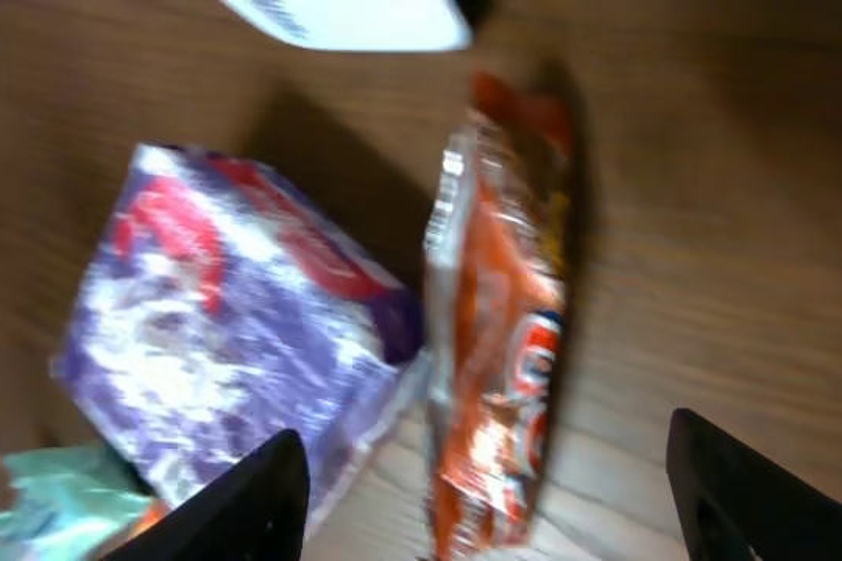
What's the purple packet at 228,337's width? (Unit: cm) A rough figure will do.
Something like 13 cm.
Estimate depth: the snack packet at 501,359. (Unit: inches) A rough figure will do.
The snack packet at 501,359 sits about 6 in away.
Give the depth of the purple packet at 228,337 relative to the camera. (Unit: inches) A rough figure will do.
Somewhere near 7 in.
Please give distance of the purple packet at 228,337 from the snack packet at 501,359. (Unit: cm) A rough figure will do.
The distance is about 9 cm.
